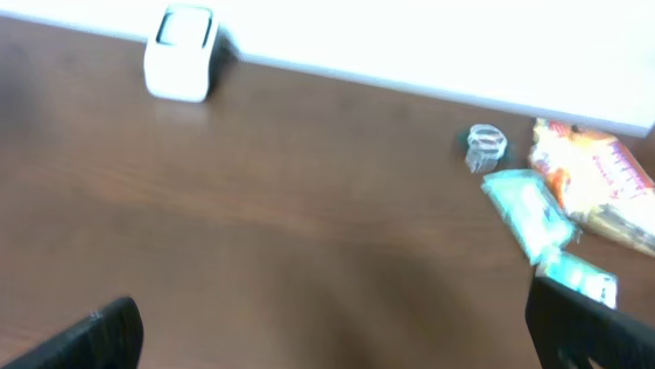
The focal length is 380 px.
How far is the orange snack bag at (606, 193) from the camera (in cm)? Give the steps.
Actual span ~ 24.8 cm
Edges: (550, 120), (653, 255)
Apparent span = sqrt((653 - 550)**2 + (255 - 120)**2) = 170 px
Distance from the camera = focal length * actual span / apparent span = 380 * 24.8 / 170 = 55.4 cm
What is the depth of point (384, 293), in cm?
38.7
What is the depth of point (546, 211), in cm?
46.2
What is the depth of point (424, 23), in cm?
59.5
